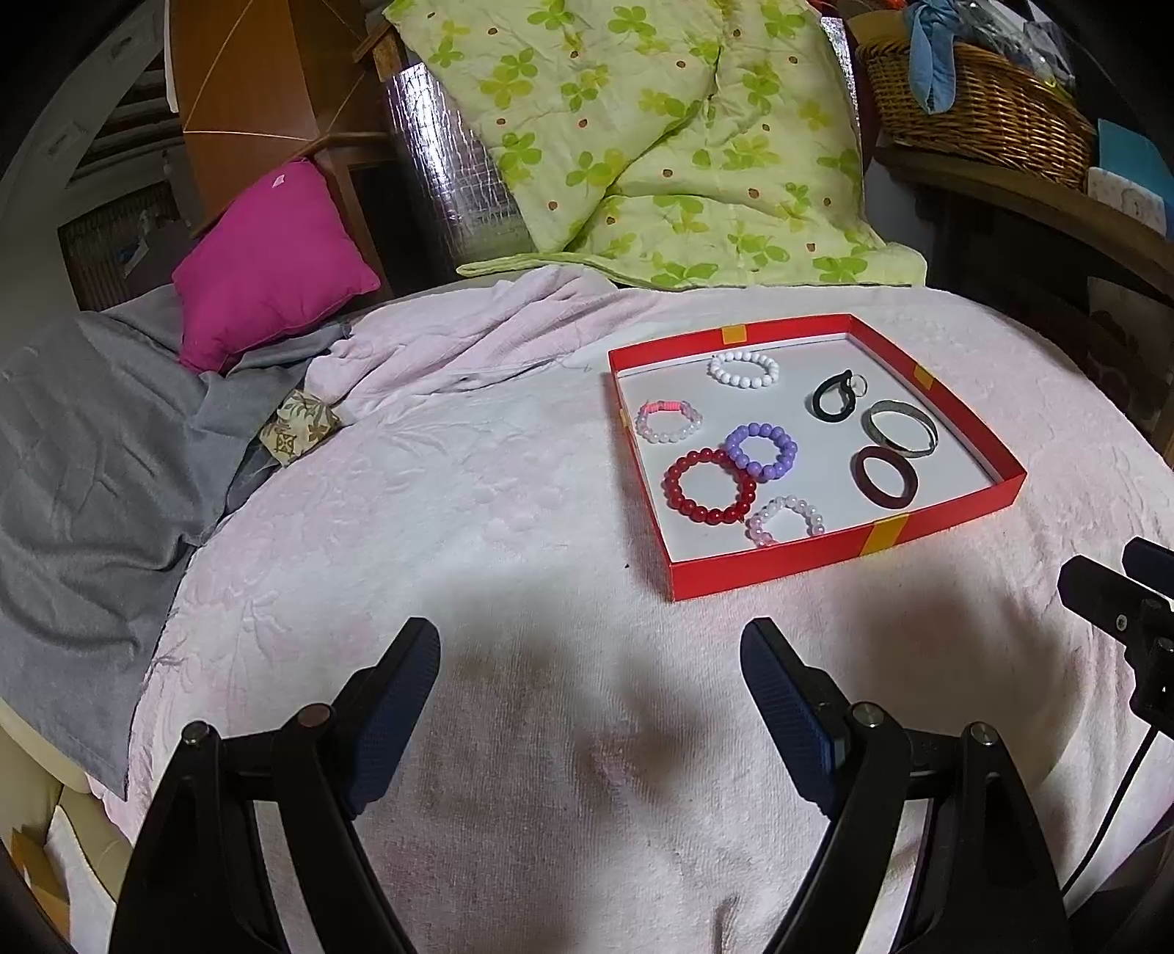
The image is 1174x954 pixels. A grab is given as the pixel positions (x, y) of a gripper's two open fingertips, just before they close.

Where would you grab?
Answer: [[679, 453], [788, 489]]

